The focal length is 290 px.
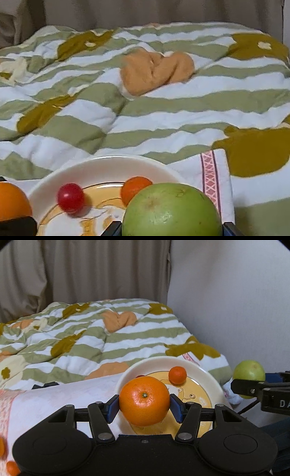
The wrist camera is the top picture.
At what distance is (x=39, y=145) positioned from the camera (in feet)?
2.087

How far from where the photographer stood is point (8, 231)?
0.171m

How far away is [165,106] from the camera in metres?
0.765

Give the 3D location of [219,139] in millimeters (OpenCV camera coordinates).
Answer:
(140, 39, 539)

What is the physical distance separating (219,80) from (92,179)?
56.5 centimetres

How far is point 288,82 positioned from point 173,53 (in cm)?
36.3

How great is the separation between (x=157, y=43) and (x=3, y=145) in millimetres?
631

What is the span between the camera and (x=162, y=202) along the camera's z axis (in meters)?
0.117

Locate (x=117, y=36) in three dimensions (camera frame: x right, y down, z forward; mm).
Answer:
(-109, -317, 1119)

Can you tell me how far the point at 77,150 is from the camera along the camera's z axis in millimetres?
651

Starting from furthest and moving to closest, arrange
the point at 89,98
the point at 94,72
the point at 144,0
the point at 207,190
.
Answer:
the point at 144,0
the point at 94,72
the point at 89,98
the point at 207,190

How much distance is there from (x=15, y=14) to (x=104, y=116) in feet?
2.699

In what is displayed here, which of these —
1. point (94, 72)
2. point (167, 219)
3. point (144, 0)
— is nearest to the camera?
point (167, 219)

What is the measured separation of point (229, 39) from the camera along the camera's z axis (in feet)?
3.179

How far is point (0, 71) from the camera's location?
1048mm

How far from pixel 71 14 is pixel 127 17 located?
0.900ft

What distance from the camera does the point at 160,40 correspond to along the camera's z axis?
3.562 feet

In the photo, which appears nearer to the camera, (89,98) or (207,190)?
(207,190)

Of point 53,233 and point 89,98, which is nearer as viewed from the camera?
point 53,233

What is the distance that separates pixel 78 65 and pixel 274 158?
76.4 cm

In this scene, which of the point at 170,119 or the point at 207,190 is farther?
the point at 170,119

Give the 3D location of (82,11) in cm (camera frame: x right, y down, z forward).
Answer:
(-30.7, -52.1, 135.8)

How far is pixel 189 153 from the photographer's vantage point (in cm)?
52.6
